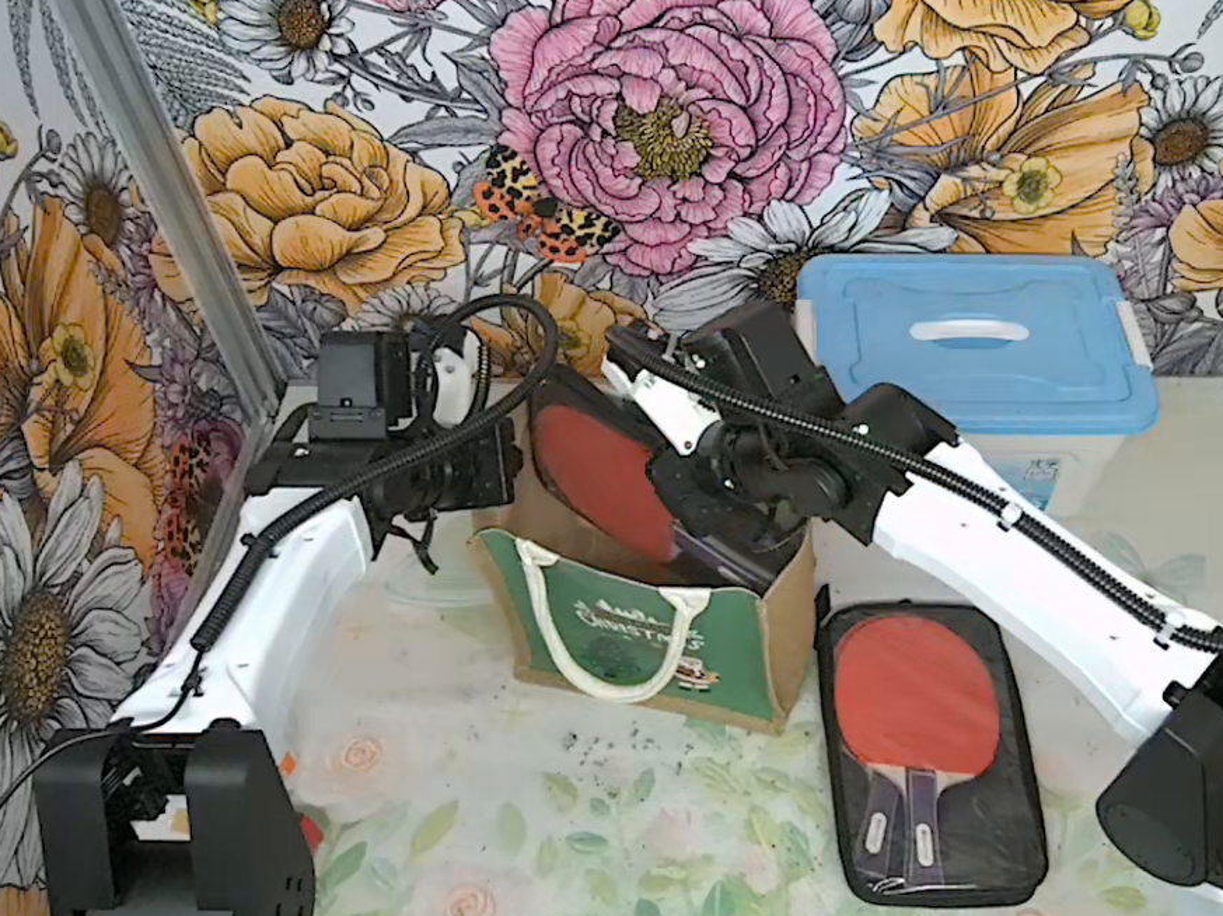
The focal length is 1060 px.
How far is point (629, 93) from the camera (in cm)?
101.1
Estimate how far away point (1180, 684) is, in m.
0.51
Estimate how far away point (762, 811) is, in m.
0.91
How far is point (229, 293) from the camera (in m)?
1.15
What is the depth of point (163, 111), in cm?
100.7
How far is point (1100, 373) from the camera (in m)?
1.01
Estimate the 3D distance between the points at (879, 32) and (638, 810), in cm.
72.6
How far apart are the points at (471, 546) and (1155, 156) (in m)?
0.77
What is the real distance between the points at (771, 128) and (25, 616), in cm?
77.9
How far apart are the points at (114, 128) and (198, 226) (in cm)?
12.4
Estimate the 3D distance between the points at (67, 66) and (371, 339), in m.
0.49
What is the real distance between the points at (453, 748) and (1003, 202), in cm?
76.5
